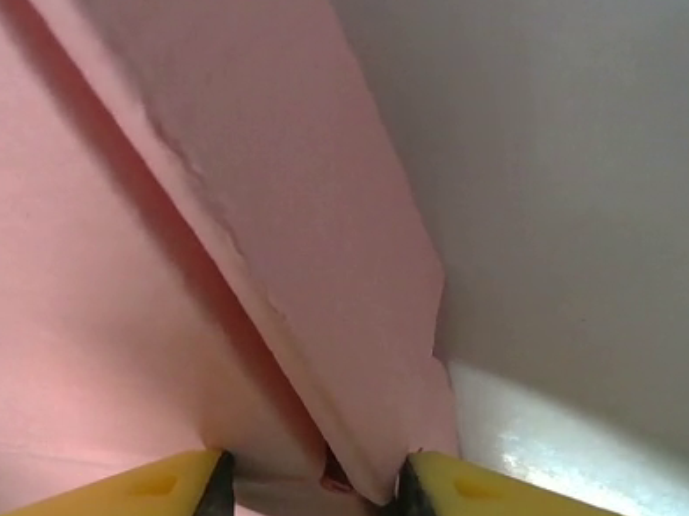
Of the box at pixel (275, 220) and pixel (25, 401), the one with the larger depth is pixel (25, 401).
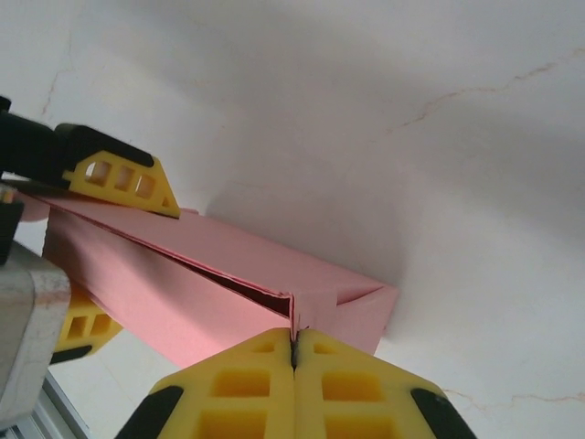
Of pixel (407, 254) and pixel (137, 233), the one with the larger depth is pixel (407, 254).
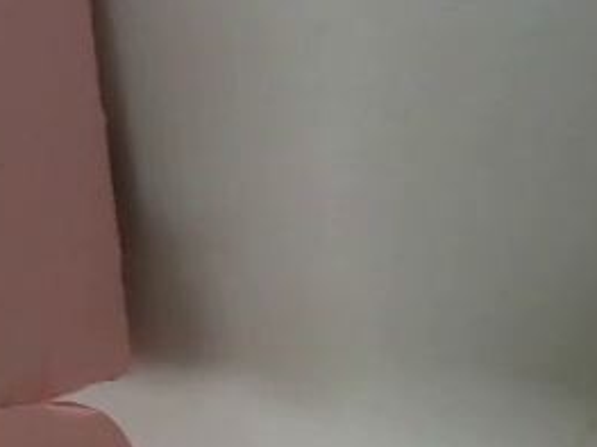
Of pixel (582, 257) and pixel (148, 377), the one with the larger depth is pixel (148, 377).
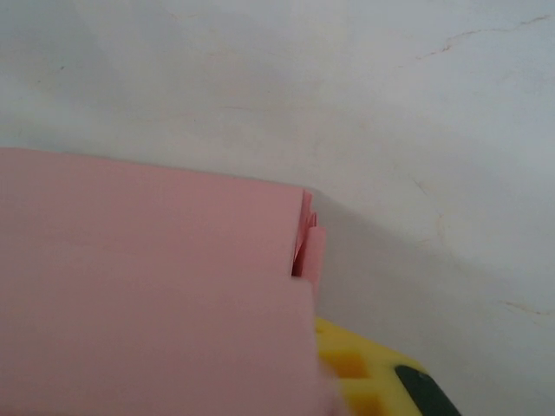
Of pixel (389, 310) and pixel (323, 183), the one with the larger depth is pixel (323, 183).
